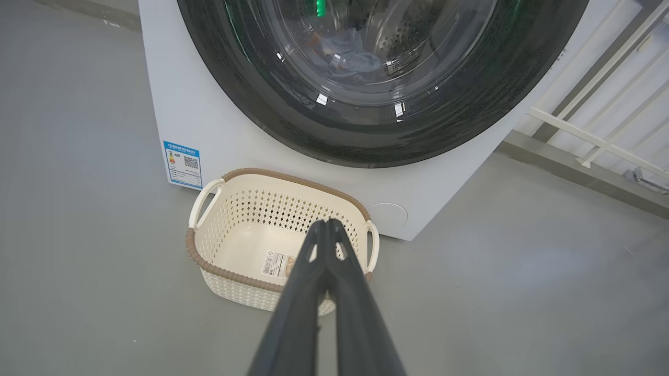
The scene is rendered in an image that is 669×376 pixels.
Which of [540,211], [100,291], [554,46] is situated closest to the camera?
[554,46]

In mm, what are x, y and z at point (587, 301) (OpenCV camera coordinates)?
(729, 344, 710)

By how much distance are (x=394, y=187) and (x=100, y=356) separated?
0.537m

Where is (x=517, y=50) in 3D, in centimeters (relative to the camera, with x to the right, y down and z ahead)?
(23.3, -16.7, 31.9)

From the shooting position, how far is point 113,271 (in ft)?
1.368

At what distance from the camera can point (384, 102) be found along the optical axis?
0.416 m

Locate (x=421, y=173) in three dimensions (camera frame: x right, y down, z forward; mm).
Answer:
(171, -16, 502)

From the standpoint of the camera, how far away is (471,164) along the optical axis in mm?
482

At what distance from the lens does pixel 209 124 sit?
17.41 inches

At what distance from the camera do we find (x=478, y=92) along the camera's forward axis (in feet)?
1.179

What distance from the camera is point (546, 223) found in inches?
37.54

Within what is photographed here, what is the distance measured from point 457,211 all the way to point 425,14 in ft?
2.160

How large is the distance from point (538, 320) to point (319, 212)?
0.598 meters

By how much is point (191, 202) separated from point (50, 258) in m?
0.234

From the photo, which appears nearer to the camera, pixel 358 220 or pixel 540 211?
pixel 358 220

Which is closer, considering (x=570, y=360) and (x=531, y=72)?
(x=531, y=72)

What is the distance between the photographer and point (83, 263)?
41.0 cm

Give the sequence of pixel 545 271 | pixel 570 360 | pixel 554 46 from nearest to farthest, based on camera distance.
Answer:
pixel 554 46 → pixel 570 360 → pixel 545 271

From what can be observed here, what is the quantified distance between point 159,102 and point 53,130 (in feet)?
1.244

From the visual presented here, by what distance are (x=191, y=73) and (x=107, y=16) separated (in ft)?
2.756

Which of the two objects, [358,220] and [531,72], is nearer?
[531,72]

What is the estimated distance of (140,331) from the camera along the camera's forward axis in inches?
14.72

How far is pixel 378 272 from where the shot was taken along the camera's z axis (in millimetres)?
572
